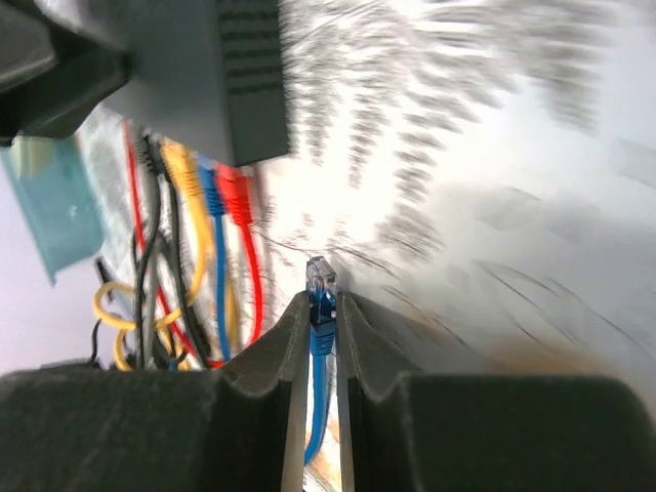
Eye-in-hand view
Q1. distance the blue plug at column 322, row 277 and the surface at column 438, row 241
No need to be exact.
A1. 51 mm

Q2. Estimate the camera's range to the blue plug at column 322, row 277. No need to be exact.
A2. 147 mm

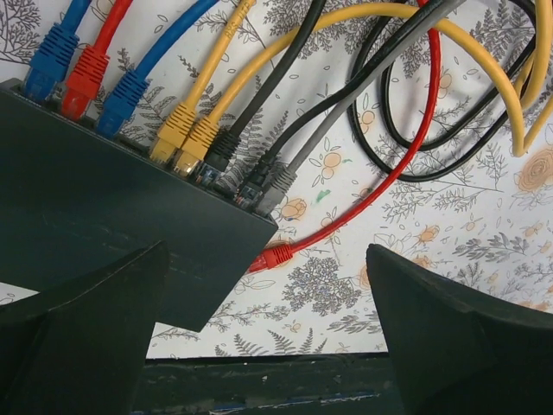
Q3. distance the loose red plug at column 276, row 255 and the surface at column 178, row 54
No need to be exact.
A3. 146 mm

Q4. Estimate the camera's range to the surface at column 535, row 272. No need to be exact.
A4. 393 mm

